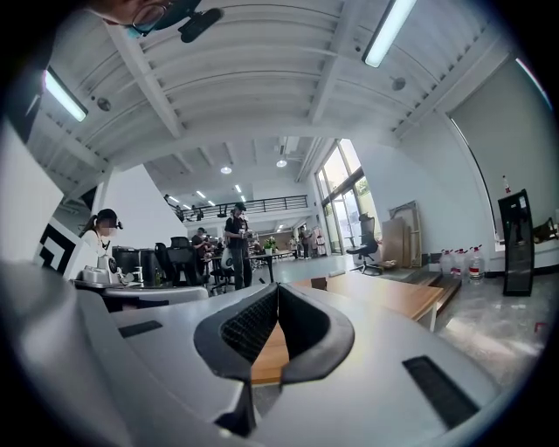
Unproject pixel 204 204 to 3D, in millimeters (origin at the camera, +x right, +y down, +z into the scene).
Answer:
(-4305, -926, 6928)

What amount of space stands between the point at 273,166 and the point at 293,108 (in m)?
5.969

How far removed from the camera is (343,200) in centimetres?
465.3

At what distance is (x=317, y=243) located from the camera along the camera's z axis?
18.510 ft

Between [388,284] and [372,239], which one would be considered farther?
[372,239]

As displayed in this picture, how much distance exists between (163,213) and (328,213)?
6.338m

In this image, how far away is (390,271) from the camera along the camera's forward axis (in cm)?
190.5

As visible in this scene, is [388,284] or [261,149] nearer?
[388,284]

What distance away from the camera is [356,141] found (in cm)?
304.7

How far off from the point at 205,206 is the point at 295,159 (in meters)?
5.462

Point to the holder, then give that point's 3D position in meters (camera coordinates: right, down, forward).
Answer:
(319, 284), at (0.212, 0.343, 0.658)

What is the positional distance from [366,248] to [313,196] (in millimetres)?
4705

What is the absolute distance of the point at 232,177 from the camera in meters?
6.881

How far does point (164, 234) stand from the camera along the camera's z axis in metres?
3.247

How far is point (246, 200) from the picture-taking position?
7.144 metres

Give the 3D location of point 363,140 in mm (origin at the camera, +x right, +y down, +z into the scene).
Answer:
(1469, -1403, 1874)

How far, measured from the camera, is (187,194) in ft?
21.383

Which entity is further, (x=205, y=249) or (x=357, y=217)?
(x=357, y=217)
